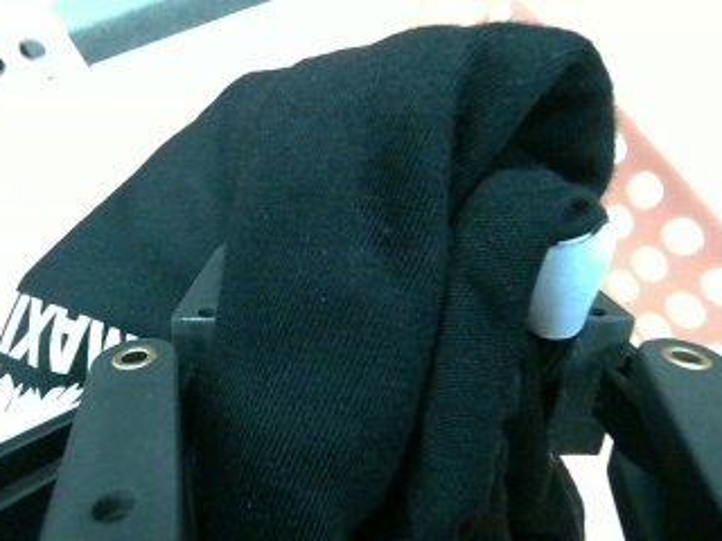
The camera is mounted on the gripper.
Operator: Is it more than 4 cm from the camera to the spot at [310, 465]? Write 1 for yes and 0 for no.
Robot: 1
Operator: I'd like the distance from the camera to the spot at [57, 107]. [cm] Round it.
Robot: It's about 19 cm away.
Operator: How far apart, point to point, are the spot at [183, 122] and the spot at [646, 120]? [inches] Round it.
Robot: That's roughly 7 in.
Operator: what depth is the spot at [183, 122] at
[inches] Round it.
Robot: 9 in, roughly.
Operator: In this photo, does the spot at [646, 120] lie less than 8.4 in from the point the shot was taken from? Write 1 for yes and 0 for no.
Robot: 1
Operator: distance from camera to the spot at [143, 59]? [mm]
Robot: It's about 194 mm away.
